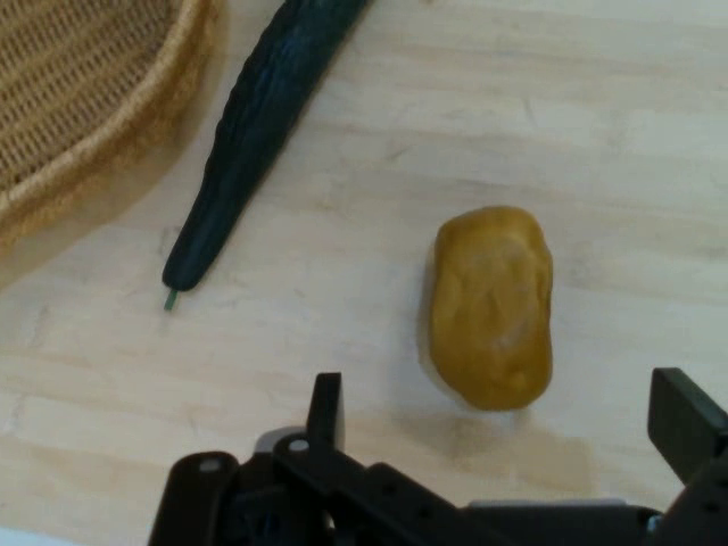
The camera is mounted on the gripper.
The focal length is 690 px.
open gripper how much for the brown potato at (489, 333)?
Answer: Approx. 5.2 cm.
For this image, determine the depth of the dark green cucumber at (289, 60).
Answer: Approx. 34.9 cm.
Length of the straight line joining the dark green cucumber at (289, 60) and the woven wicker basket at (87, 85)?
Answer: Approx. 12.4 cm.
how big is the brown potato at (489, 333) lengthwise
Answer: Approx. 9.1 cm.
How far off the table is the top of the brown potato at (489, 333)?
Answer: Approx. 5.0 cm.
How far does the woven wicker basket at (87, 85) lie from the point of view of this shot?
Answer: Approx. 38.9 cm.
